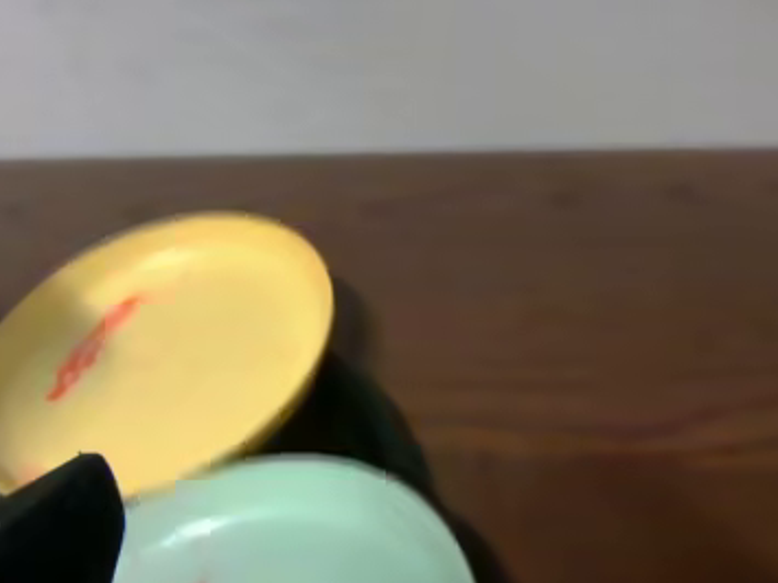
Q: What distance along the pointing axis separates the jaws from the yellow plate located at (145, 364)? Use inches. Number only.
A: 8.8
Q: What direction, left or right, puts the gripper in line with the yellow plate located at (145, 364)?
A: left
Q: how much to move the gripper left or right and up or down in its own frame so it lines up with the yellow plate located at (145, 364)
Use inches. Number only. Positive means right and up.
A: [-6.0, -5.2]
